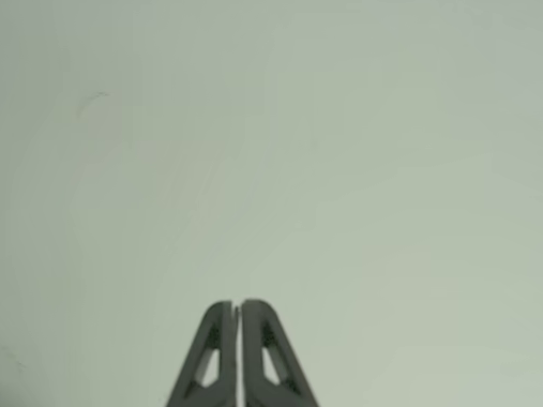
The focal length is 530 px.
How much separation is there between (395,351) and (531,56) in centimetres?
39.9

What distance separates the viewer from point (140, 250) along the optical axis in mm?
650

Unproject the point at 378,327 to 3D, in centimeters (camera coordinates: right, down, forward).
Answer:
(14.6, 16.9, 71.3)

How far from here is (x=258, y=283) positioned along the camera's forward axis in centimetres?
67.8

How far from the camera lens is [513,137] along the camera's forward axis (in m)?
0.617

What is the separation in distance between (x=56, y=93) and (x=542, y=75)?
0.518 metres

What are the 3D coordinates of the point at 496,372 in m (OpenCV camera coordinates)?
(0.322, 0.242, 0.748)

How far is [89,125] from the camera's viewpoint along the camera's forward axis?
0.583 m

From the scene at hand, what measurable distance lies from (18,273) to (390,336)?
0.510 meters

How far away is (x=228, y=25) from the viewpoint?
55.2 centimetres

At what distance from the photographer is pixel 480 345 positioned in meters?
0.728

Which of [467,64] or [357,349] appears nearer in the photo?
[467,64]

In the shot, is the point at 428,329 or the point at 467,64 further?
the point at 428,329

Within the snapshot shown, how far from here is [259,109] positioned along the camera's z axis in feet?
1.933

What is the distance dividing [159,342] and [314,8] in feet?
1.525

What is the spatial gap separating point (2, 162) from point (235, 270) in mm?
308

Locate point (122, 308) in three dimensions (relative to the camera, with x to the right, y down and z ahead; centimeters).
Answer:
(-20.3, 14.3, 68.7)

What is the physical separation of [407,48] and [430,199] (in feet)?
0.575

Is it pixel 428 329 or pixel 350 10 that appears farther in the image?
pixel 428 329

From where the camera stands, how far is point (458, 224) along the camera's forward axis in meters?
0.657

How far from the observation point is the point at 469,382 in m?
0.754
